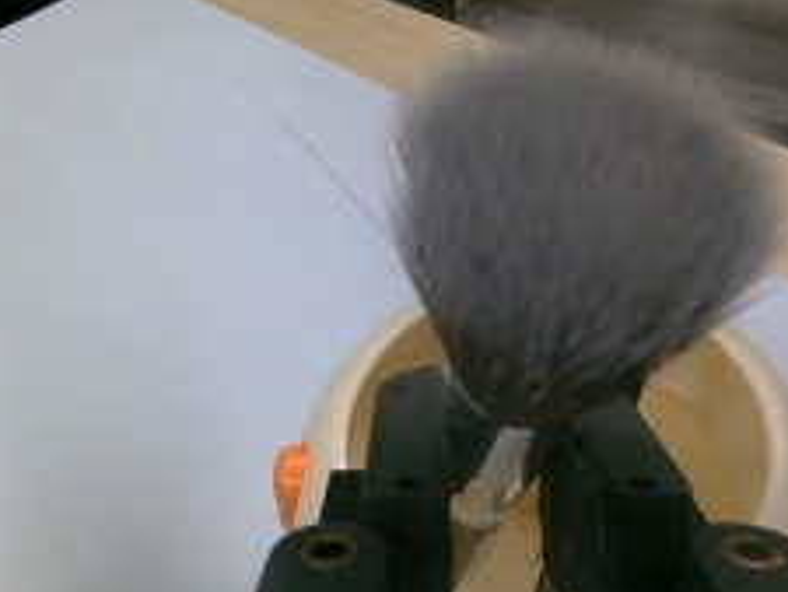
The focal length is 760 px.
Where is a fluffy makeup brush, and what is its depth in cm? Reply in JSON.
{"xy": [579, 243], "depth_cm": 7.1}
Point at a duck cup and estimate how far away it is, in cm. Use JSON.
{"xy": [768, 453], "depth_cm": 13.6}
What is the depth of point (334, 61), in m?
0.424
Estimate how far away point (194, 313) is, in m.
0.312
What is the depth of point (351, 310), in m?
0.304
